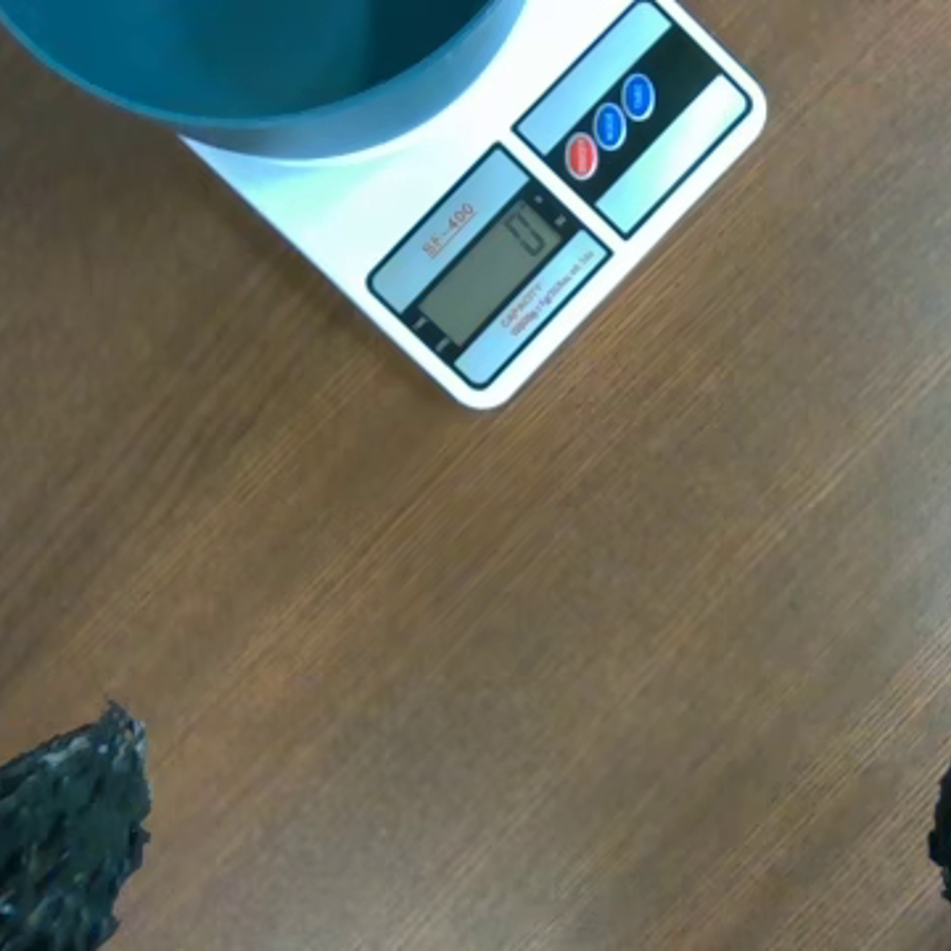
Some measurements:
Lateral offset, tool tip to the white scale @ <482, 225> in centimeters? Number only. Positive means left. 2.5
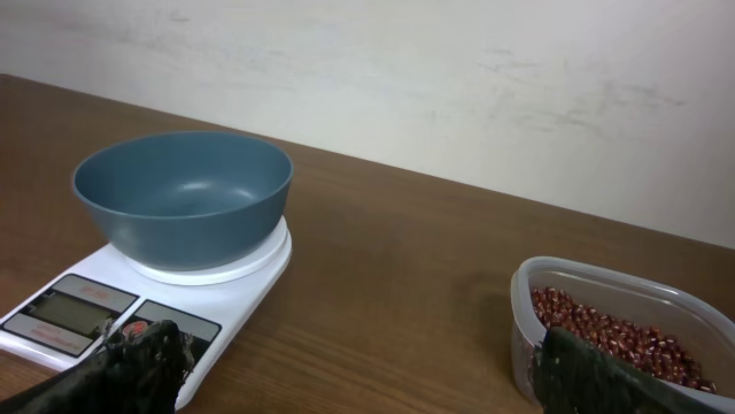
Lateral offset, tool tip to the bowl @ <182, 191> in centimeters? Number only. Positive means left. 18.9
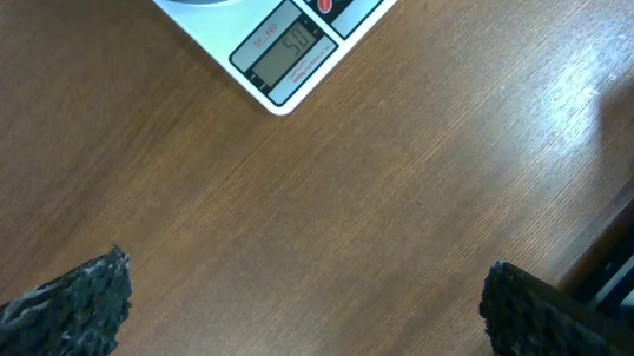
Lateral offset, tool tip to the white scale @ <279, 33> in centimeters? Number only. Use signs: + is left. 2.5
